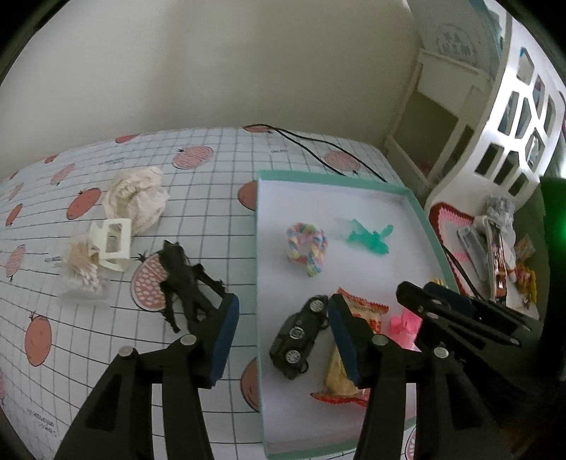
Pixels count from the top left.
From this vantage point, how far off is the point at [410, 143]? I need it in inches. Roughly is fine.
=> 19 inches
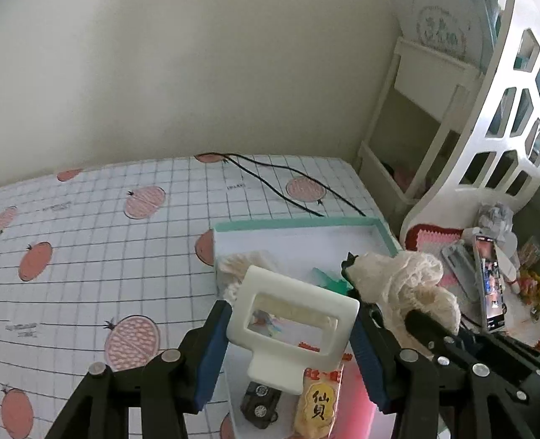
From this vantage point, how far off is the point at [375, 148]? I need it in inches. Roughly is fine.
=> 23 inches
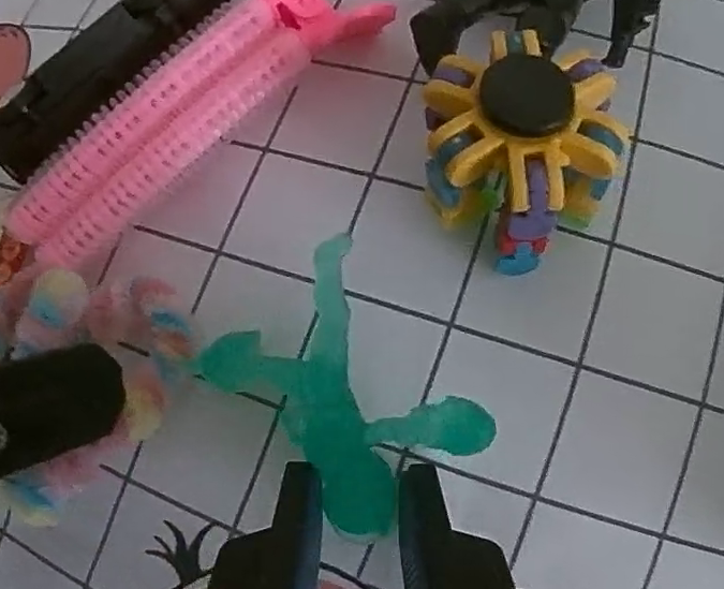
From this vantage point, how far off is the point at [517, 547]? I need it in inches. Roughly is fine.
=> 5 inches
